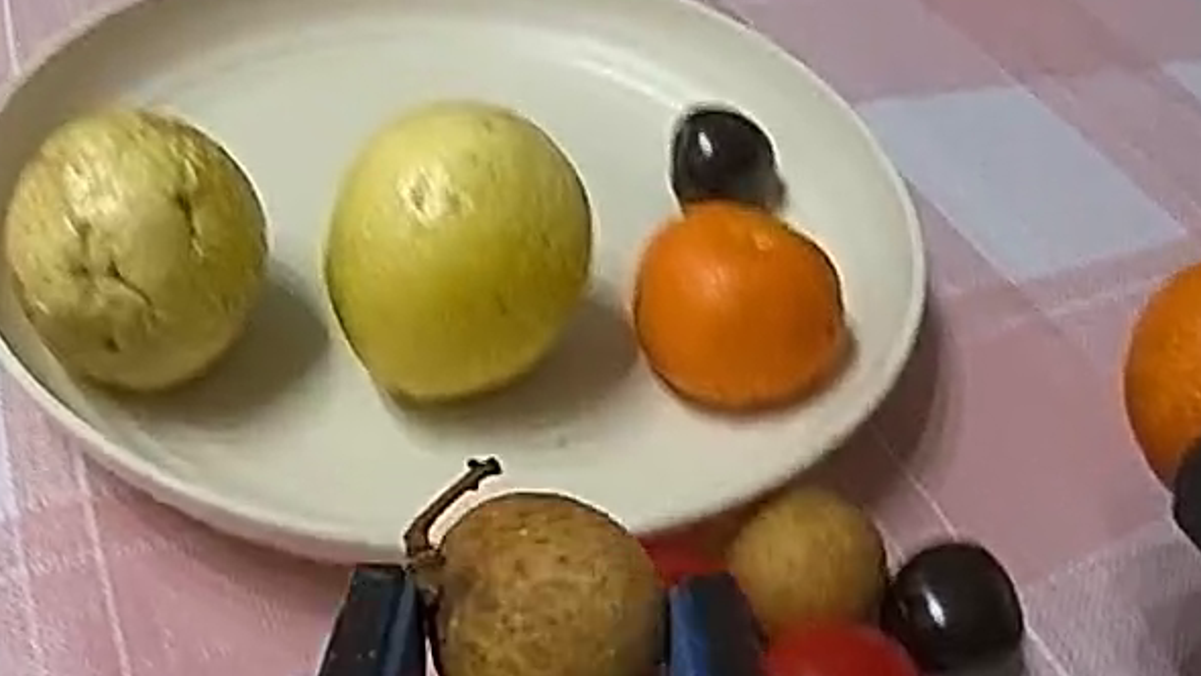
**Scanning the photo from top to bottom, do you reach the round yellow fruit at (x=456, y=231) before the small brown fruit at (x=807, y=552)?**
yes

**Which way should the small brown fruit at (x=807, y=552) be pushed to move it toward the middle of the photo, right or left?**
left

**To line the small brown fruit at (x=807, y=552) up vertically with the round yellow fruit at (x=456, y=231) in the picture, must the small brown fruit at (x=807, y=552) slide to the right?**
no

